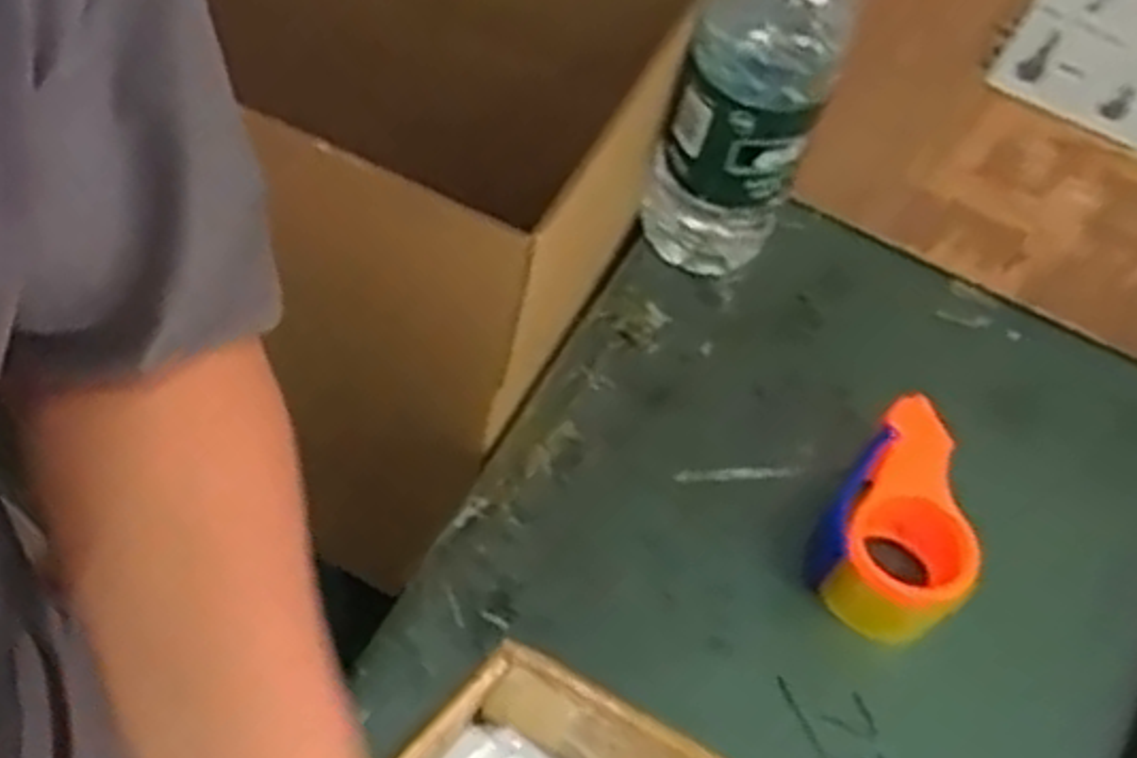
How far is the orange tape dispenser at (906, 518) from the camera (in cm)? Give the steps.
Edges: (946, 423), (831, 615)
Real size ≈ 15.2 cm
Size in pixels = sqrt((946 - 831)^2 + (615 - 423)^2) = 224 px
Focal length ≈ 1270 px
Distance from the camera = focal length * real size / size in pixels = 1270 * 15.2 / 224 = 86.2 cm
